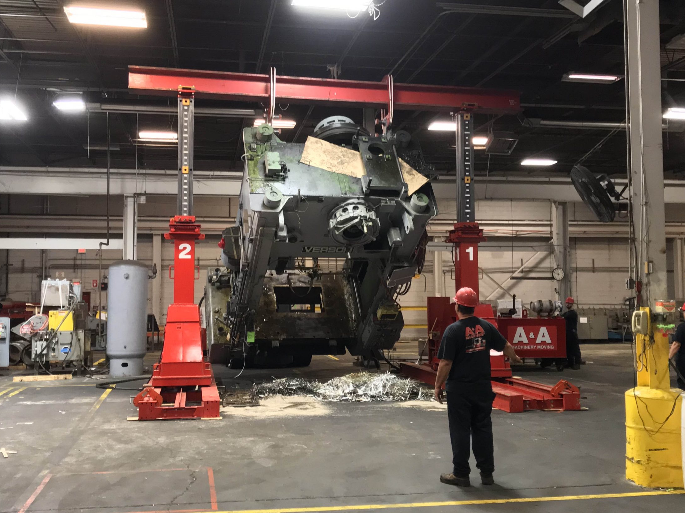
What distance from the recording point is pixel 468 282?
29.3 feet

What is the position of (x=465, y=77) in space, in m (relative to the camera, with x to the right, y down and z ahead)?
(2.72, -3.96, 12.62)

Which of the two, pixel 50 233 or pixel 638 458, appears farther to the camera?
pixel 50 233

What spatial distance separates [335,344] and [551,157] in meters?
12.0

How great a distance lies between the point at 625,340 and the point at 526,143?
8680mm

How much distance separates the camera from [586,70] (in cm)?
1179

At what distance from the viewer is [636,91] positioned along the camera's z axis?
518 cm

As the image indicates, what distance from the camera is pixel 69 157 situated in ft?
62.3

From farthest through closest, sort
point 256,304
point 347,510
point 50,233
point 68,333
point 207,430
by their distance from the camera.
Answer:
point 50,233
point 68,333
point 256,304
point 207,430
point 347,510

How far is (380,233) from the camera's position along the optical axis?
26.6 ft

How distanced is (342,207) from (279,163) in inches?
38.1

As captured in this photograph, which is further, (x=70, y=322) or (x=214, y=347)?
(x=70, y=322)

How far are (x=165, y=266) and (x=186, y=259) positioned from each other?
12.5 m

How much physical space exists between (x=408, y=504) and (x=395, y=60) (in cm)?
956

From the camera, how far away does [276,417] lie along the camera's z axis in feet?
23.4

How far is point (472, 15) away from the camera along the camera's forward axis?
31.7ft

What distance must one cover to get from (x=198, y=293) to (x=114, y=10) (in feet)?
38.8

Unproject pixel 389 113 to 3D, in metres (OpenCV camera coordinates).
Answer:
(0.76, -2.33, 9.28)

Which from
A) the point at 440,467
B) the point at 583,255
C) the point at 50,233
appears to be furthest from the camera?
the point at 583,255

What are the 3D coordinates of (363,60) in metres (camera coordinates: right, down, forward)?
(0.43, -4.00, 11.63)

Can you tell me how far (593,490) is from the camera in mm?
4379

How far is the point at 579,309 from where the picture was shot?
69.9 ft

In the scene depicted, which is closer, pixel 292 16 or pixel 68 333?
pixel 292 16
